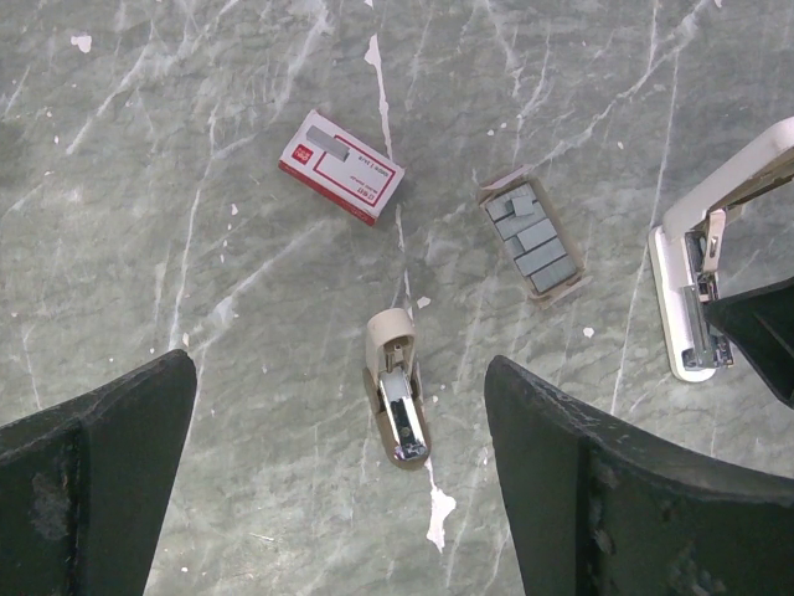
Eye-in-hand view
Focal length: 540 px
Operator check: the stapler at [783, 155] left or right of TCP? Right.
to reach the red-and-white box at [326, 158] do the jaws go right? No.
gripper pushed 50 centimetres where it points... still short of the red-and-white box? No.
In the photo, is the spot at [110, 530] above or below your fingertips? Below.
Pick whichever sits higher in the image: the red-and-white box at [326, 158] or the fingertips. The red-and-white box at [326, 158].
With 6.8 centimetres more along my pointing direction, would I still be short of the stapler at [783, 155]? Yes.
